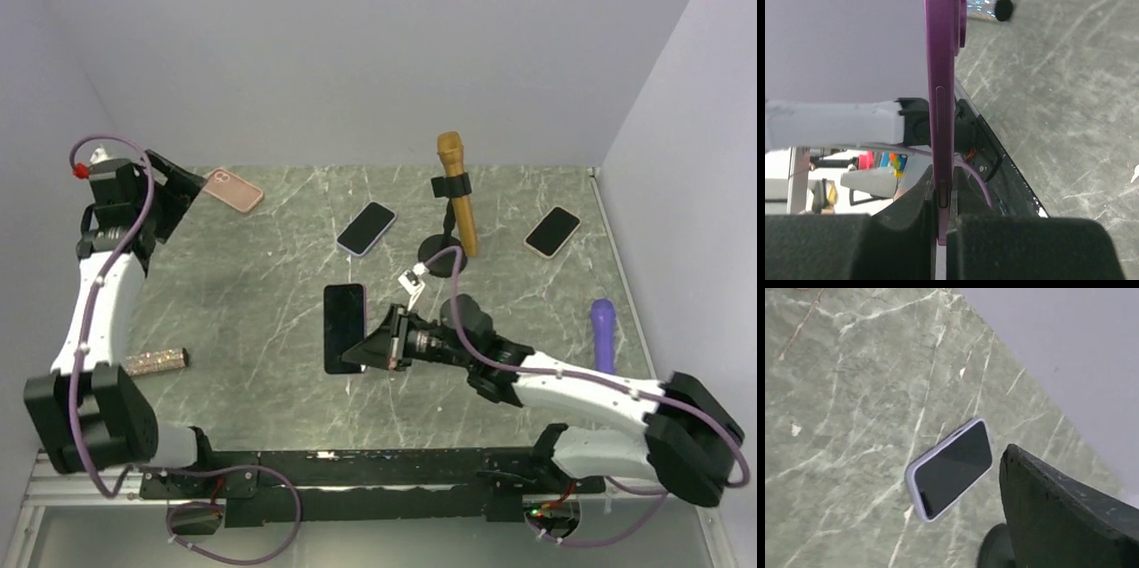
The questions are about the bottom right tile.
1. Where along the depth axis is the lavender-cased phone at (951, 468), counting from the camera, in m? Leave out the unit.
0.539
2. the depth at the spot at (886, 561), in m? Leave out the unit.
0.478
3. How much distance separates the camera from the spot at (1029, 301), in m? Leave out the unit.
0.552
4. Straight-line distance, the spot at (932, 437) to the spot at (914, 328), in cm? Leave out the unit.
13.4
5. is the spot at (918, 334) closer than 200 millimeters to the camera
no
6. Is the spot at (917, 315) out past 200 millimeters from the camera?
yes
